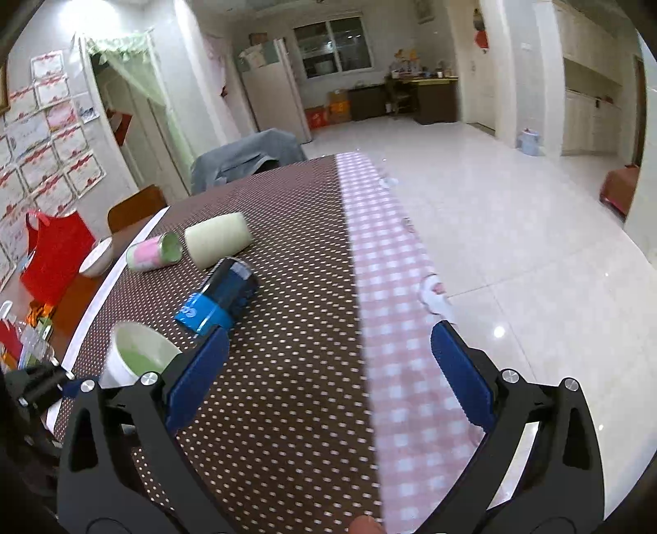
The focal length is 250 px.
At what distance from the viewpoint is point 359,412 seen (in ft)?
0.618

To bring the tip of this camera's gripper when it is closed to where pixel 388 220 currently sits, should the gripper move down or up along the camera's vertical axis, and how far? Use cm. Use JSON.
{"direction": "up", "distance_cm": 8.9}

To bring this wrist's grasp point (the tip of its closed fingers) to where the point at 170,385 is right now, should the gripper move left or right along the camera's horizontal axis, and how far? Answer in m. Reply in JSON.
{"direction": "left", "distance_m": 0.053}

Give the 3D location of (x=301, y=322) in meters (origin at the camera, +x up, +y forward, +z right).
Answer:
(-0.079, 0.285, -0.032)

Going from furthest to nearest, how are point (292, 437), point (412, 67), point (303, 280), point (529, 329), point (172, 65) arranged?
1. point (412, 67)
2. point (172, 65)
3. point (529, 329)
4. point (303, 280)
5. point (292, 437)

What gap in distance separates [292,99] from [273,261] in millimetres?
3604

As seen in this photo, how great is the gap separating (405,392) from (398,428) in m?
0.035

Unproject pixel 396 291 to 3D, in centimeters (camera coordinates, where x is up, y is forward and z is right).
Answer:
(-4.4, 28.8, 7.8)

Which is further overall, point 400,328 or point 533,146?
point 533,146

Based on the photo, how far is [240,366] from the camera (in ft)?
0.832

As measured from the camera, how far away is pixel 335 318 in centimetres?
27.8

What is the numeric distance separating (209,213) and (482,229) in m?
1.456

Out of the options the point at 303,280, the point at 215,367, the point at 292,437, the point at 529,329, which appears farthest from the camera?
the point at 529,329

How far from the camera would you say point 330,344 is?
25.2cm

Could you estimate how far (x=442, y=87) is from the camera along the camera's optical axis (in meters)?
2.852

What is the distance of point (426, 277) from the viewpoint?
29.2cm

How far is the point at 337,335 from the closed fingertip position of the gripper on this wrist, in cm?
13.9

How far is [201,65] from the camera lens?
5.315 ft

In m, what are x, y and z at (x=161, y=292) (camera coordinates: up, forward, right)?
(-0.072, 0.393, -0.313)

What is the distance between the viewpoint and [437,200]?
1.672 meters

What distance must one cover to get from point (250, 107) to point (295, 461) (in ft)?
13.058

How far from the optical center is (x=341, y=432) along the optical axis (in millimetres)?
177

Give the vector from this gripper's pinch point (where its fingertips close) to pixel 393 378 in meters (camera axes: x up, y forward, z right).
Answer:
(-0.079, 0.080, 0.058)

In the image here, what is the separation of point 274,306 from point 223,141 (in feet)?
7.556

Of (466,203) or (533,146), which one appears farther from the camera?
(533,146)

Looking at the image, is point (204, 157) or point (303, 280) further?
point (204, 157)

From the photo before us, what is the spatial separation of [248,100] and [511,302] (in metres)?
3.858
